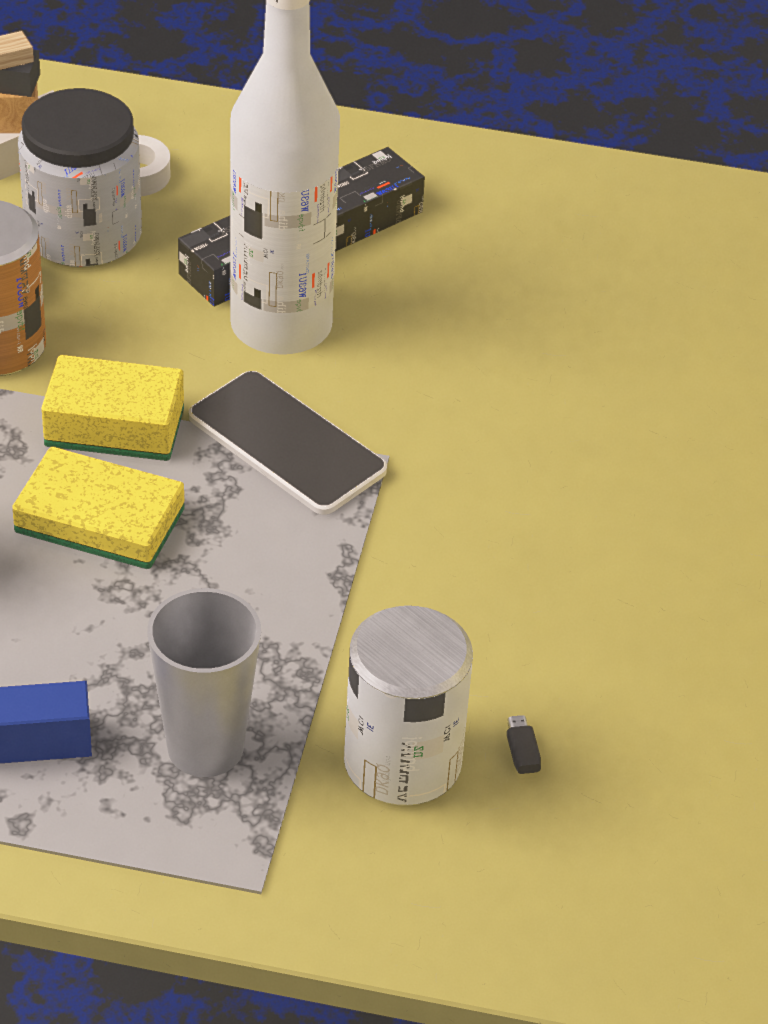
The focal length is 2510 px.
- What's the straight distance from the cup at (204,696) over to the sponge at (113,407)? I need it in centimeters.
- 32 cm
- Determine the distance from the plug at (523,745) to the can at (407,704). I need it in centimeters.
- 13 cm
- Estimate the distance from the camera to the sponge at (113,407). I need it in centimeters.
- 174 cm
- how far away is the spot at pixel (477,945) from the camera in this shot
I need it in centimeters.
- 148 cm
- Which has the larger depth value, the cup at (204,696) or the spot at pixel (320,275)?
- The spot at pixel (320,275)
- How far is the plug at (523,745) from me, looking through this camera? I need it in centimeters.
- 158 cm
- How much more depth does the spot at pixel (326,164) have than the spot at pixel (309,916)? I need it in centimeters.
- 25 cm
